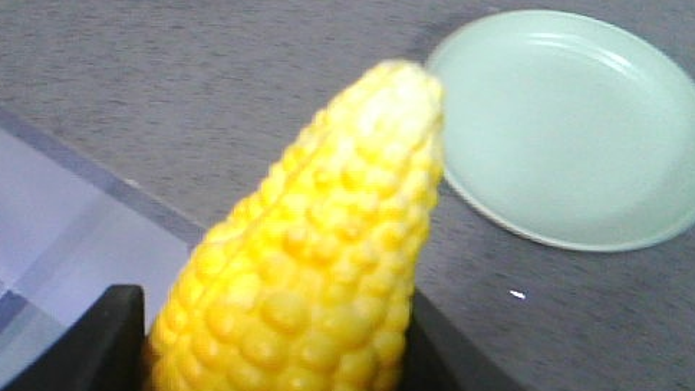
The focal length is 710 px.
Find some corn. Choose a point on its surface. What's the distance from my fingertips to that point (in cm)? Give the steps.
Where the fingertips would meet: at (264, 339), depth ≈ 12.0 cm
Corn: at (273, 351), depth ≈ 9.3 cm
Ahead = object depth − fingertip depth = 9.3 − 12.0 = -2.7 cm
Right of the fingertips ≈ 0.1 cm
Down from the fingertips ≈ -0.5 cm
Total distance = √(ahead² + right² + down²) = √((-2.7)² + 0.1² + (-0.5)²) = 2.7 cm
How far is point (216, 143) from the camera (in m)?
0.495
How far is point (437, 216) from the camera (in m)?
0.465
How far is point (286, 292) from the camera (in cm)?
9.6
